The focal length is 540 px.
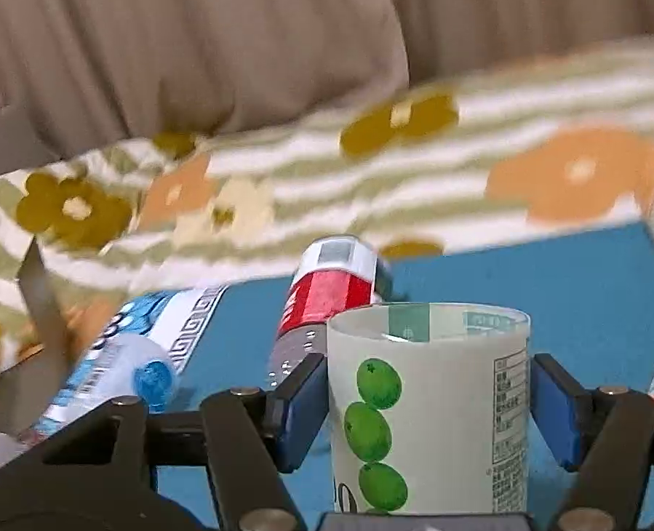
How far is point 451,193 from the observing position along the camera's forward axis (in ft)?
2.516

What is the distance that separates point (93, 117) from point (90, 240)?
1.642 feet

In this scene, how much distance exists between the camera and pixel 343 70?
114.4 cm

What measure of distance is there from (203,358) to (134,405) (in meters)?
0.296

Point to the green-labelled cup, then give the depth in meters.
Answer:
[428,409], 0.111 meters

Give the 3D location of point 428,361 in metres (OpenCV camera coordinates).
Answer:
(0.020, 0.020, 0.109)

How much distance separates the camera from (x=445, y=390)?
110 mm

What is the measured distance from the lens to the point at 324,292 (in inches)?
11.66

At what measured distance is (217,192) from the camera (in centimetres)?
100.4

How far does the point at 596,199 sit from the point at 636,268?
381mm

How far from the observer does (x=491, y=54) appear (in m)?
1.114

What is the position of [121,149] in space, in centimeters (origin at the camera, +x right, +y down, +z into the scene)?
(-52.8, -28.3, 128.9)

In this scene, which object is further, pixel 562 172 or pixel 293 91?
pixel 293 91

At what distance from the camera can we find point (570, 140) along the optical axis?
0.769 meters

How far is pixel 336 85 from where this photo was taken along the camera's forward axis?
3.854 ft

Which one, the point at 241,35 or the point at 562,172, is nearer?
the point at 562,172

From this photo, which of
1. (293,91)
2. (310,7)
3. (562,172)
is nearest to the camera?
(562,172)

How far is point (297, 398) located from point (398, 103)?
3.263 feet
